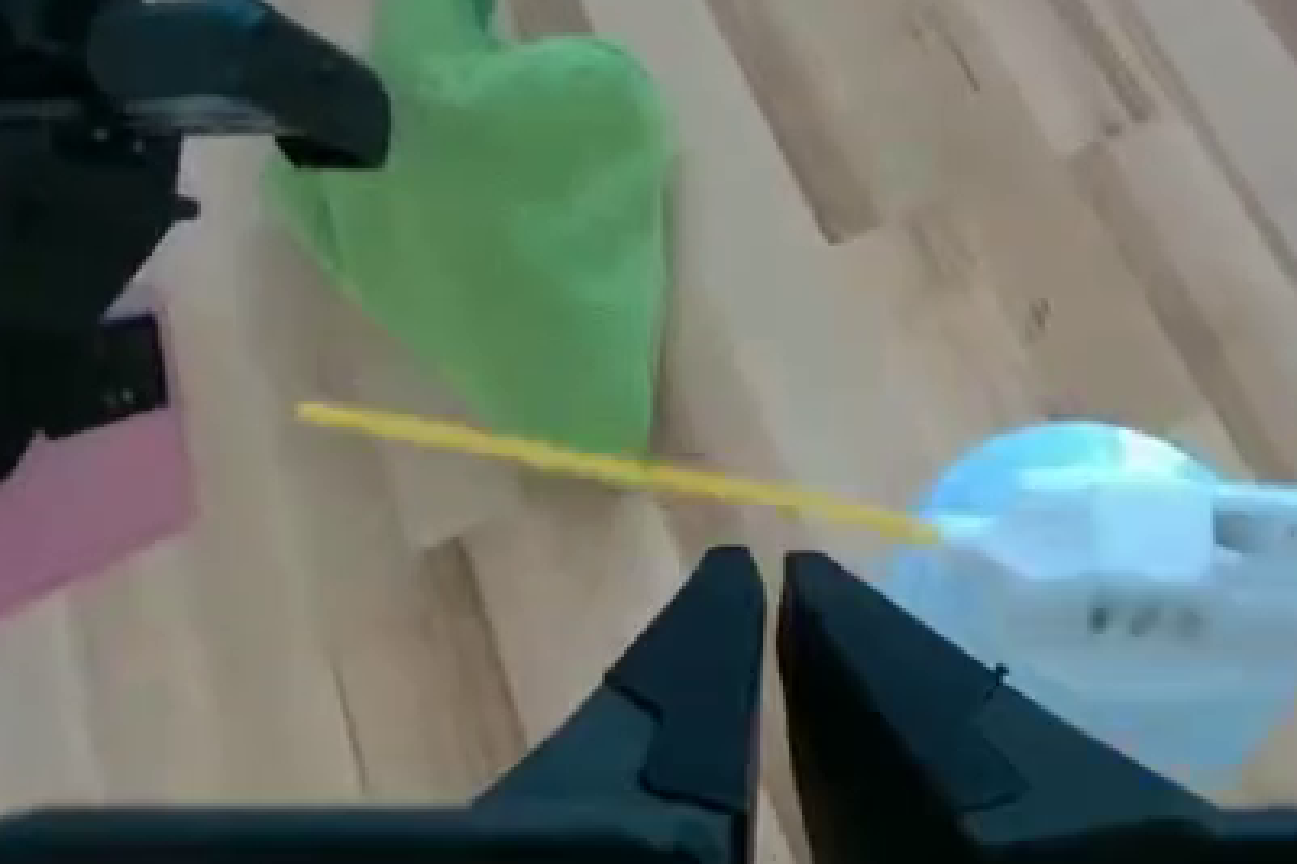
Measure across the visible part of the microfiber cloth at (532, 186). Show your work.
True size ≈ 12.4 cm
Edge pixels: (424, 356), (622, 48)
Apparent size = sqrt((622 - 424)^2 + (356 - 48)^2) = 366 px
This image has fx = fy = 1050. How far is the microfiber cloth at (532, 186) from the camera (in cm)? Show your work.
Depth = focal length * true size / apparent size = 1050 * 12.4 / 366 = 35.6 cm
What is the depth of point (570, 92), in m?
0.342
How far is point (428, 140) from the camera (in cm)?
33.7
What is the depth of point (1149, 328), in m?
0.345
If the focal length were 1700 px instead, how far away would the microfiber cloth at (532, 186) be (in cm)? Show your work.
Depth = focal length * true size / apparent size = 1700 * 12.4 / 366 = 57.6 cm
